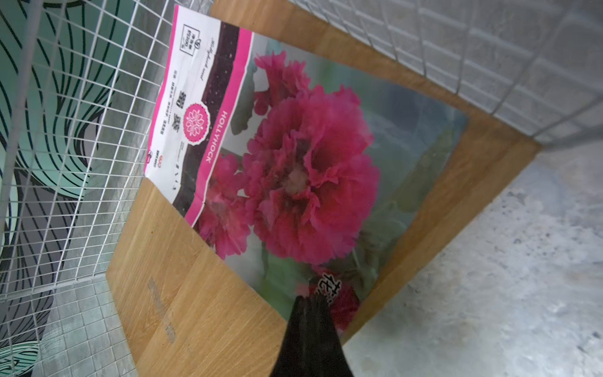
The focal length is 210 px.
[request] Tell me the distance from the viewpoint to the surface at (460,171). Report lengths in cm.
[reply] Maybe 7.9 centimeters.
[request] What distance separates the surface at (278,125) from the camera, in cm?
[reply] Depth: 10.8 centimeters.
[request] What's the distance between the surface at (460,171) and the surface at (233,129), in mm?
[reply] It comes to 113 millimeters.
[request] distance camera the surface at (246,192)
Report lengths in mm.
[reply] 119 millimeters, roughly.
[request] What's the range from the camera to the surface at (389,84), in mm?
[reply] I'd say 86 millimeters.
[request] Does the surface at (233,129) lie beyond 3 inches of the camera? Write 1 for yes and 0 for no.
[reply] 1
